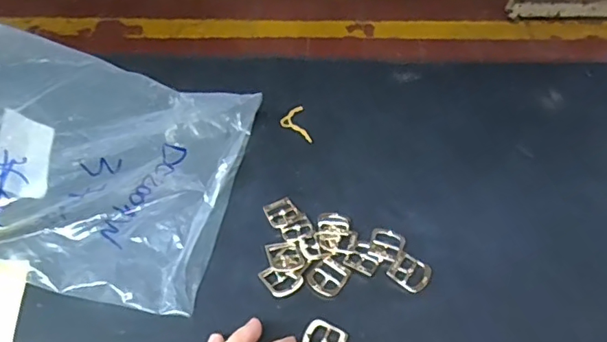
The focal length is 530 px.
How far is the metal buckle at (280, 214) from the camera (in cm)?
42.5
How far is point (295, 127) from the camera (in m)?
0.489
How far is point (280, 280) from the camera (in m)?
0.378
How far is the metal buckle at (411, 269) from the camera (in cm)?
38.3
